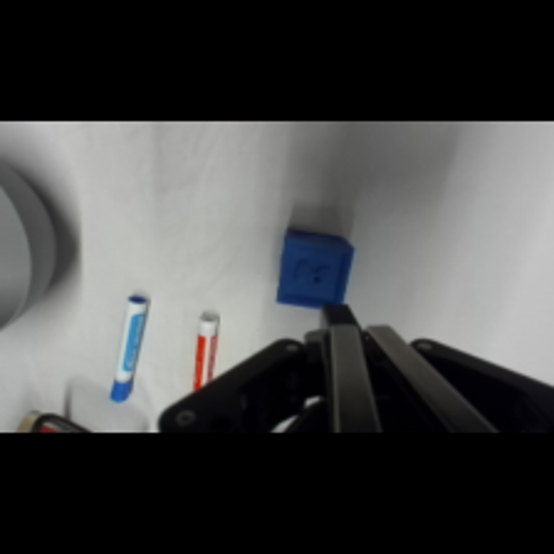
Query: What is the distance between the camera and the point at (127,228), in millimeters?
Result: Roughly 281mm.
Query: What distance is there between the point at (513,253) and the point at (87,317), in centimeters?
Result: Roughly 41.3cm.
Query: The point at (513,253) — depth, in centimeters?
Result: Roughly 26.7cm.
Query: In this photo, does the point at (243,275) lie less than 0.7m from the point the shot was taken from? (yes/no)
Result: Yes.
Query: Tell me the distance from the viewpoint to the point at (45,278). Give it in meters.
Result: Roughly 0.259m.
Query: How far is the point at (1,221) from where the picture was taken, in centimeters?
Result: Roughly 28.4cm.
